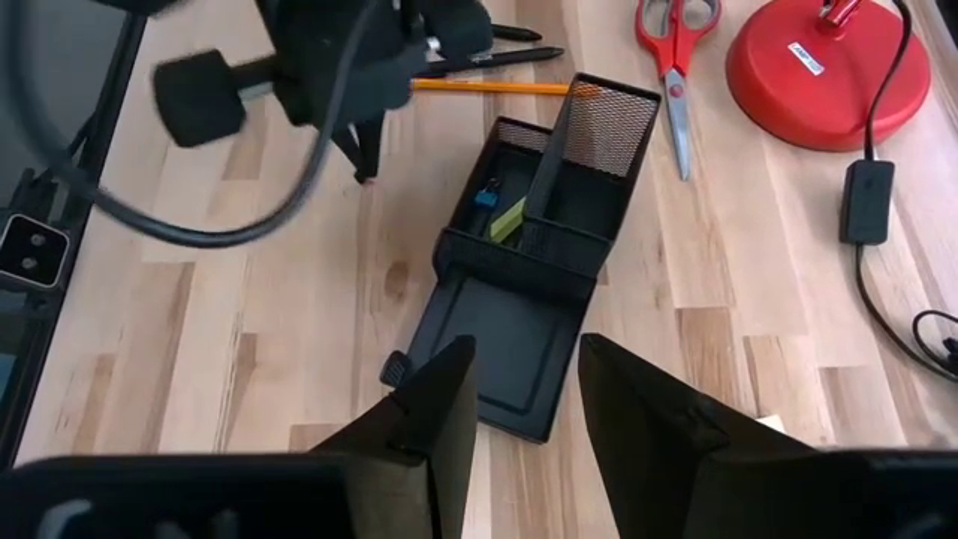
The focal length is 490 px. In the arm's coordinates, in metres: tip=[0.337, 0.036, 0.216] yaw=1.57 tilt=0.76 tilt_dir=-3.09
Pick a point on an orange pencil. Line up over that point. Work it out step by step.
Orange pencil: pixel (479, 87)
Where the gripper would land: (522, 432)
Gap right in the picture ≈ -0.029 m
Gap up in the picture ≈ 0.277 m
Picture right, in the arm's axes = (cos(yaw), sin(yaw)) = (cos(1.57), sin(1.57)) = (0.001, 1.000)
Picture up, in the arm's axes = (-sin(yaw), cos(yaw)) = (-1.000, 0.001)
Move = gap right × picture right + gap up × picture up = -0.029 × (0.001, 1.000) + 0.277 × (-1.000, 0.001) = (-0.277, -0.029) m
New position = tip + move = (0.337, 0.036) + (-0.277, -0.029) = (0.060, 0.007) m
Distance to move = √((-0.277)² + (-0.029)²) = 0.279 m
Lined up to begin with (within 0.02 m)? 0.279 ≥ 0.02, so no
